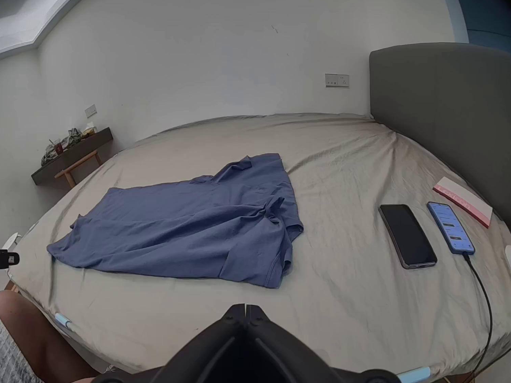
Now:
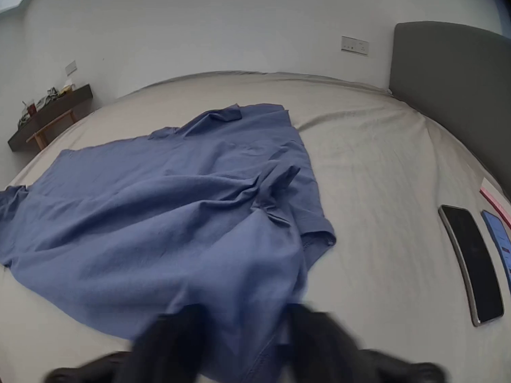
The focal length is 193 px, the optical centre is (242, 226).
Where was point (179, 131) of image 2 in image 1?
[213, 178]
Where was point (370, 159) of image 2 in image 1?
[332, 186]
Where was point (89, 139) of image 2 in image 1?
[133, 180]
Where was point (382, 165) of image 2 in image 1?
[340, 188]
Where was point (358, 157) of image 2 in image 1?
[325, 186]
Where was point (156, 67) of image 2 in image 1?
[170, 113]
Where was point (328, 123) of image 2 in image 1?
[309, 164]
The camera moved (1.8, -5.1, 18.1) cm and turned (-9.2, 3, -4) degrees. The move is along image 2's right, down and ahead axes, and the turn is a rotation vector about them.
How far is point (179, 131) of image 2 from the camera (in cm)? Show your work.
Match in image 1: (213, 178)
Lens distortion: too large to triangulate
Depth: about 29.9 cm
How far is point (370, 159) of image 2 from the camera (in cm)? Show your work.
Match in image 1: (332, 186)
Lens distortion: too large to triangulate
Depth: about 22.3 cm
